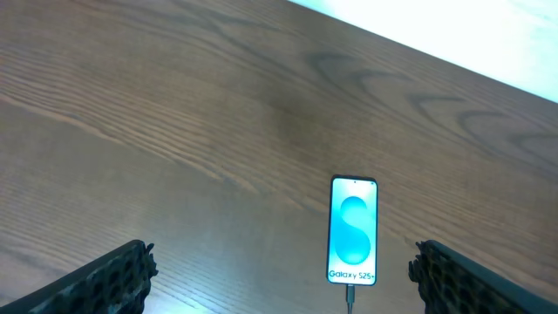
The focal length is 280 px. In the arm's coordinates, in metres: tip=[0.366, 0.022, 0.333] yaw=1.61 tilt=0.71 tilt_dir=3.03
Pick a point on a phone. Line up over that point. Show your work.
Phone: pixel (353, 196)
Spot straight below the gripper: (250, 235)
Error right in the picture ~ 0.159 m
Error up in the picture ~ 0.059 m
Picture right, in the arm's axes = (cos(yaw), sin(yaw)) = (cos(1.61), sin(1.61)) = (-0.039, 0.999)
Picture up, in the arm's axes = (-sin(yaw), cos(yaw)) = (-0.999, -0.039)
Move = error right * picture right + error up * picture up = 0.159 * (-0.039, 0.999) + 0.059 * (-0.999, -0.039) = (-0.065, 0.157) m
Target = tip + move = (0.366, 0.022) + (-0.065, 0.157) = (0.301, 0.179) m
Distance to move = sqrt((-0.065)**2 + 0.157**2) = 0.170 m
Lined up already (within 0.02 m)? 0.170 >= 0.02, so no
